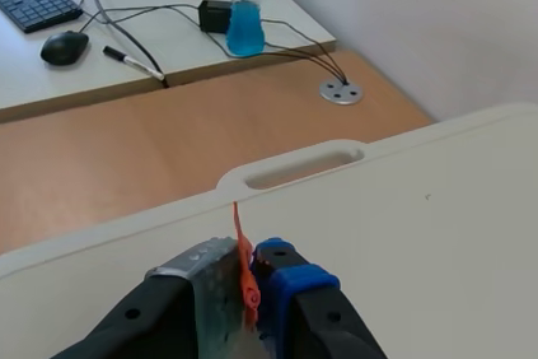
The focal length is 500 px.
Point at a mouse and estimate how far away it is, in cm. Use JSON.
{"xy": [64, 47], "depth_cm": 81.6}
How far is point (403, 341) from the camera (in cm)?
30.7
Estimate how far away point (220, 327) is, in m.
0.118
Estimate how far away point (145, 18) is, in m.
0.936
